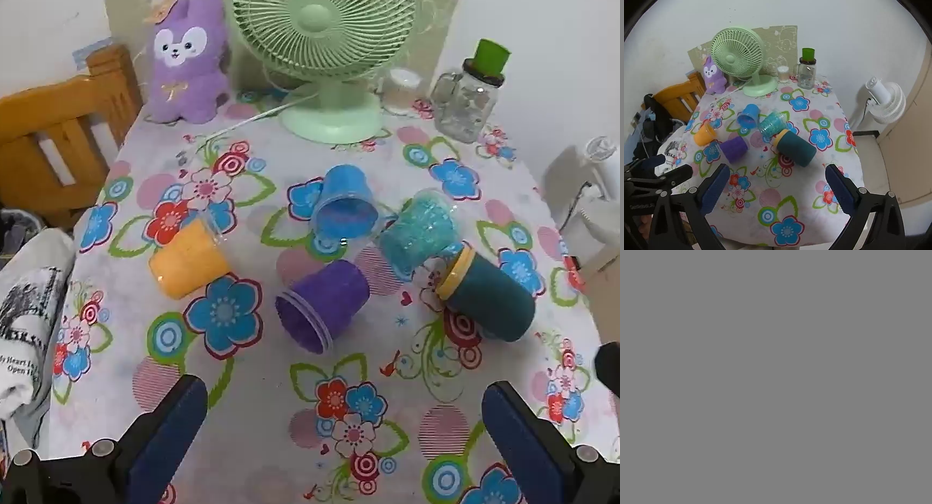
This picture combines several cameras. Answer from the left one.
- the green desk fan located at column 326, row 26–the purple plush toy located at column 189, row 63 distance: 246 mm.
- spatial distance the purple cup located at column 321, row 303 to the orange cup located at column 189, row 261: 135 mm.
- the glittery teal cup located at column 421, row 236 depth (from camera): 334 mm.
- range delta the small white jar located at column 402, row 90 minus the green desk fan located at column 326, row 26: 213 mm.
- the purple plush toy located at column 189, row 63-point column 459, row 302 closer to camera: Point column 459, row 302.
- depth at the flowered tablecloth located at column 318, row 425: 277 mm.
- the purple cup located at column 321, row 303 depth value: 272 mm.
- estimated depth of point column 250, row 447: 263 mm.
